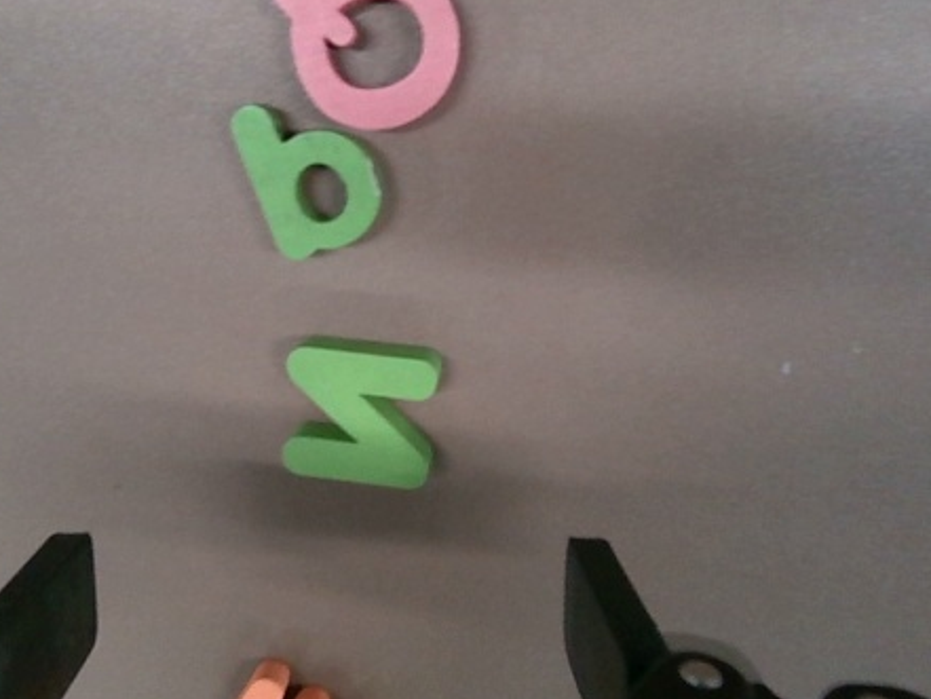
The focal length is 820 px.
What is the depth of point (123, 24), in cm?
16.9
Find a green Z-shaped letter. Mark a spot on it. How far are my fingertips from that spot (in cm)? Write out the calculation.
Where the fingertips would meet: pixel (329, 584), depth ≈ 16.4 cm
Green Z-shaped letter: pixel (353, 381), depth ≈ 17.4 cm
Forward = object depth - fingertip depth = 17.4 - 16.4 = 1.0 cm
Right of the fingertips ≈ 0.5 cm
Down from the fingertips ≈ -4.0 cm
Total distance = √(forward² + right² + down²) = √(1.0² + 0.5² + (-4.0)²) = 4.2 cm
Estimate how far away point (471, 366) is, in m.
0.178
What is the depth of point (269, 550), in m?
0.194
